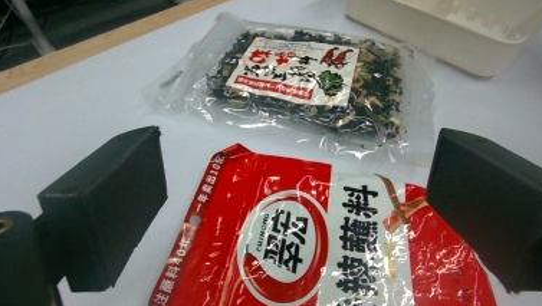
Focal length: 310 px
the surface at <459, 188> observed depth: 8.1 cm.
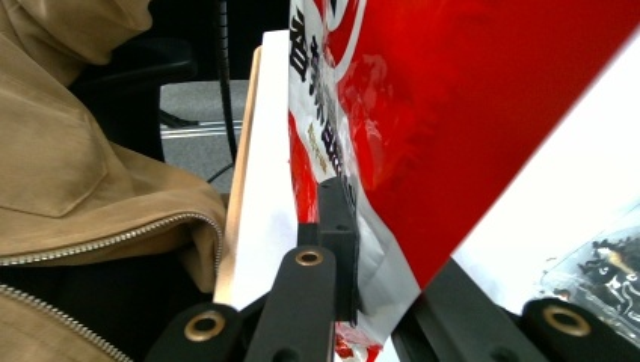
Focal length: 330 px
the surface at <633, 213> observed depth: 20.9 cm.
